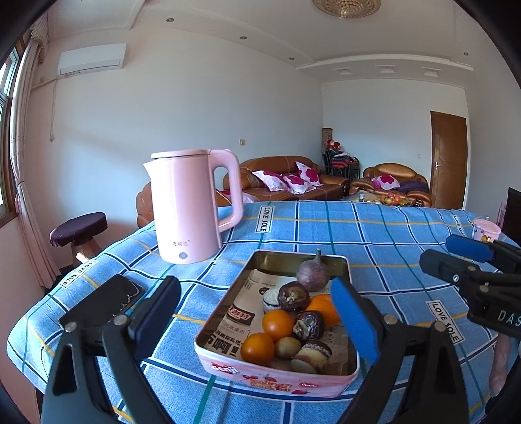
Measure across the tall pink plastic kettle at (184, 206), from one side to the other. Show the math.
Real size ~ 17.8 cm
Edges: (153, 210), (242, 200)
Apparent size = sqrt((242 - 153)**2 + (210 - 200)**2) = 90 px
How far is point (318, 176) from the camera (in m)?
3.23
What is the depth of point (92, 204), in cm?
156.1
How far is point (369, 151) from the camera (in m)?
3.57
